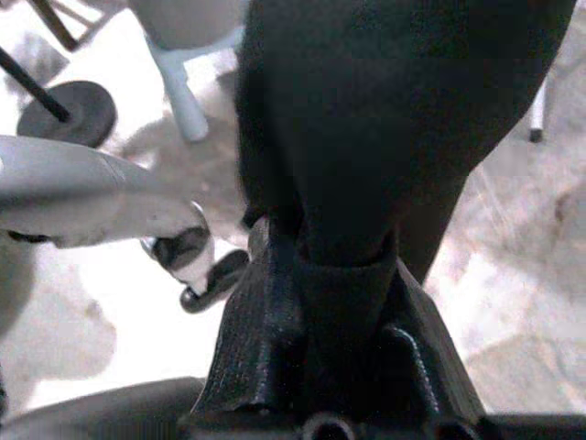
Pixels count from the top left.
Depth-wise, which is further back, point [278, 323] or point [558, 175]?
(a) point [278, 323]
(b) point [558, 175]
(b)
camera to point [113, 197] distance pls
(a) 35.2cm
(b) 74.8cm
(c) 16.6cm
(a)
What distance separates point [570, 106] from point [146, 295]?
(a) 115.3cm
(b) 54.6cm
(a)
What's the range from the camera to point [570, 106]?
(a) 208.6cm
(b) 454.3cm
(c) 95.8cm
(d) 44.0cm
(c)
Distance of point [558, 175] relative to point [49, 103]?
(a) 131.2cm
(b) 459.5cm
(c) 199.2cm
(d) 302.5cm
(a)
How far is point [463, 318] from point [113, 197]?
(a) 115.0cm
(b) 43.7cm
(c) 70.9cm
(c)
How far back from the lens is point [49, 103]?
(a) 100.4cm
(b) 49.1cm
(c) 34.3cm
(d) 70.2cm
(a)
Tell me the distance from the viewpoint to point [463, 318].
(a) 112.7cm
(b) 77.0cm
(b)
